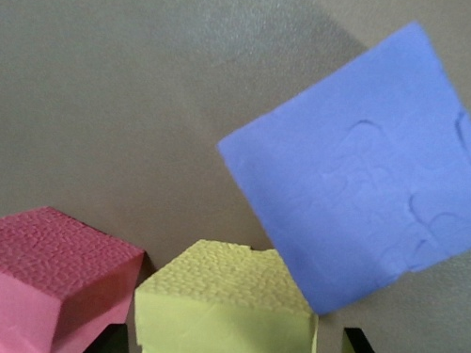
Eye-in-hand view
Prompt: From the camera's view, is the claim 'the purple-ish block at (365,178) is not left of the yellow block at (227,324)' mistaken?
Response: no

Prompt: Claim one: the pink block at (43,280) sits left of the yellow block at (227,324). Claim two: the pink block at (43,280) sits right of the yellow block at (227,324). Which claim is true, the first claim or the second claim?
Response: the first claim

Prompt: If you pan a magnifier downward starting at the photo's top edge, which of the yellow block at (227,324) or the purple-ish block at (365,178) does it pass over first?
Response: the purple-ish block

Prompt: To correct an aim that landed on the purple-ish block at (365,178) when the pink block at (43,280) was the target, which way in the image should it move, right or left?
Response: left

